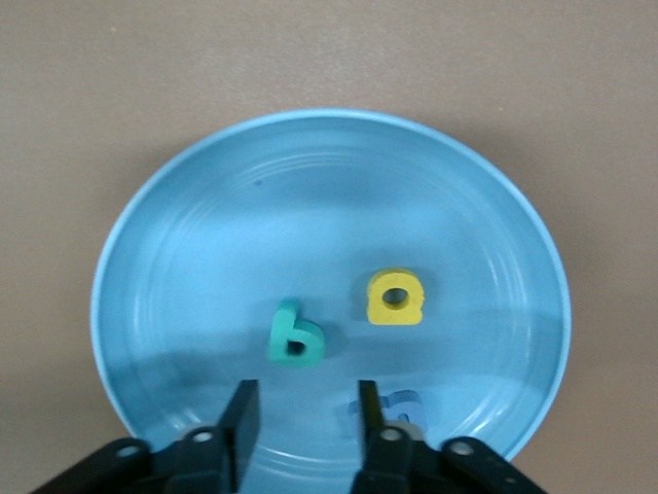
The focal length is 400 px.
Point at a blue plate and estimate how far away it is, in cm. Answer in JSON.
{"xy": [308, 205], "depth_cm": 16.8}
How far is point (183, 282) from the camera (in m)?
0.174
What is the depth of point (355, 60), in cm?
15.7
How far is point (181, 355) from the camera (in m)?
0.185
